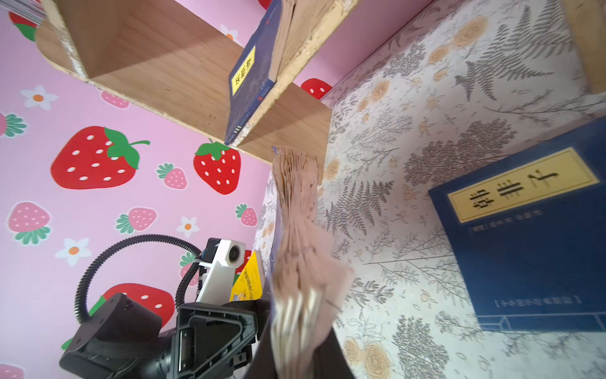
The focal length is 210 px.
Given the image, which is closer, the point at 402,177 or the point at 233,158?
the point at 402,177

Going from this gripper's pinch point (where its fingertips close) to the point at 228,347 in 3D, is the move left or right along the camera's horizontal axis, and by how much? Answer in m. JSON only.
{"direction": "left", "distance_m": 0.060}

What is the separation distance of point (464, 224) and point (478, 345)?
10.1 cm

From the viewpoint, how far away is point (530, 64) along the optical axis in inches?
8.86

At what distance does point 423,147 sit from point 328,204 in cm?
20.2

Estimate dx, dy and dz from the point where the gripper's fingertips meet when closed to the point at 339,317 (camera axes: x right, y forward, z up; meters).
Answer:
(0.063, 0.232, -0.140)

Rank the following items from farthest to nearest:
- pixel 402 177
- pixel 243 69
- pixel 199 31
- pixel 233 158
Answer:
pixel 233 158, pixel 199 31, pixel 243 69, pixel 402 177

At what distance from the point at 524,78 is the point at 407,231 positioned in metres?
0.197

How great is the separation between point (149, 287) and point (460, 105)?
0.799 m

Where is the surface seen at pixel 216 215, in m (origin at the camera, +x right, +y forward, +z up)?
(-0.288, 0.734, -0.098)

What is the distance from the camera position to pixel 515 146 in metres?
0.215

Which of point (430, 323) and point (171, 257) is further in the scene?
point (171, 257)

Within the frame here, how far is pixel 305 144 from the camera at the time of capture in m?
0.477

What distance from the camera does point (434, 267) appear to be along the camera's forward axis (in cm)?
24.2

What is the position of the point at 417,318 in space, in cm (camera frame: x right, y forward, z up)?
(13.3, 23.9, -14.0)

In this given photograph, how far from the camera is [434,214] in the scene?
25.8 cm

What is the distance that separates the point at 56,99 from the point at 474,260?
3.111ft

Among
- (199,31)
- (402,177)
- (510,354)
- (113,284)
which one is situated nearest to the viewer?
(510,354)

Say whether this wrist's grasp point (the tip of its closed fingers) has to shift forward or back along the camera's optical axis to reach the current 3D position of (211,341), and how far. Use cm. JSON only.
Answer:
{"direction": "forward", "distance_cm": 10.2}

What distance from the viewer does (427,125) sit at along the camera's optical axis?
0.304 metres

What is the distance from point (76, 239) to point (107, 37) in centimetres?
50.1

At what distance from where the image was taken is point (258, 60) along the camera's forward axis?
0.289 meters

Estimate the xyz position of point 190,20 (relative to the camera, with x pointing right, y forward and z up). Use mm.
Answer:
(-193, 374, 272)

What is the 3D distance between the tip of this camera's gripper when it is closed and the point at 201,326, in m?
0.157

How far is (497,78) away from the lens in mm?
247

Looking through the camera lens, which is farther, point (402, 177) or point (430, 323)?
point (402, 177)

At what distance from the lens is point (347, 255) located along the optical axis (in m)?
0.354
